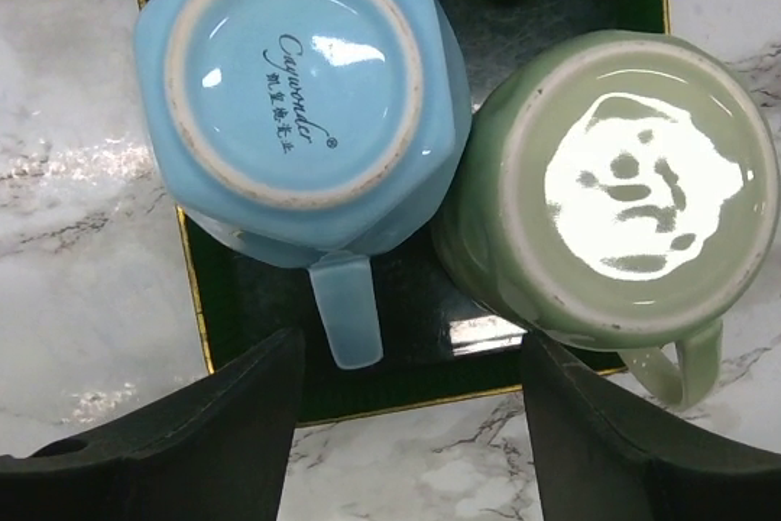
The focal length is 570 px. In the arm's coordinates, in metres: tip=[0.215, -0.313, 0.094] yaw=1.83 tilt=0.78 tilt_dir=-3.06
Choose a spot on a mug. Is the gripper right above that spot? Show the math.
Mug: pixel (606, 217)
Where the gripper would land: (385, 300)
Error right in the image: about 0.045 m
Error up in the image: about 0.034 m
Image right, in the arm's axes = (cos(yaw), sin(yaw)) = (cos(1.83), sin(1.83)) = (-0.256, 0.967)
Image up, in the arm's axes = (-sin(yaw), cos(yaw)) = (-0.967, -0.256)
Move = error right * image right + error up * image up = 0.045 * (-0.256, 0.967) + 0.034 * (-0.967, -0.256) = (-0.044, 0.035) m
Target = tip + move = (0.215, -0.313) + (-0.044, 0.035) = (0.171, -0.278) m
Length of the move = sqrt((-0.044)^2 + 0.035^2) = 0.056 m
Lined up (within 0.02 m)? 0.056 >= 0.02, so no
